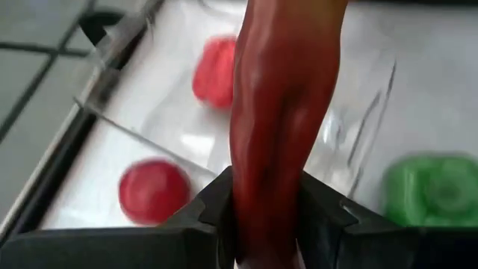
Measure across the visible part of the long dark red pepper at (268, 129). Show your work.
Physical span ≈ 2.6 cm
Endpoints: (230, 125), (315, 136)
Apparent span = √((315 − 230)² + (136 − 125)²) = 86 px
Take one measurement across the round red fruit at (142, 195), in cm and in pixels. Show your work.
Physical span ≈ 6.6 cm
Endpoints: (123, 212), (179, 167)
Apparent span = √((179 − 123)² + (212 − 167)²) = 72 px
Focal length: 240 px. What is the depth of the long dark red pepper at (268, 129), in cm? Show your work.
Distance from the camera = focal length × physical span ÷ apparent span = 240 × 2.6 ÷ 86 = 7.3 cm
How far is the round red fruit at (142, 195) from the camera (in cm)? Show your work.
Distance from the camera = focal length × physical span ÷ apparent span = 240 × 6.6 ÷ 72 = 22.0 cm
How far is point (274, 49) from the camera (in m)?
0.06
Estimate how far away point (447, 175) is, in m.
0.18
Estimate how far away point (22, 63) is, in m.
1.55
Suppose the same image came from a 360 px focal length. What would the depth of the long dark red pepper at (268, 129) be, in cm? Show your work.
Distance from the camera = focal length × physical span ÷ apparent span = 360 × 2.6 ÷ 86 = 10.9 cm
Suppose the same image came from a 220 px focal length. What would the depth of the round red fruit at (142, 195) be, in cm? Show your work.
Distance from the camera = focal length × physical span ÷ apparent span = 220 × 6.6 ÷ 72 = 20.2 cm
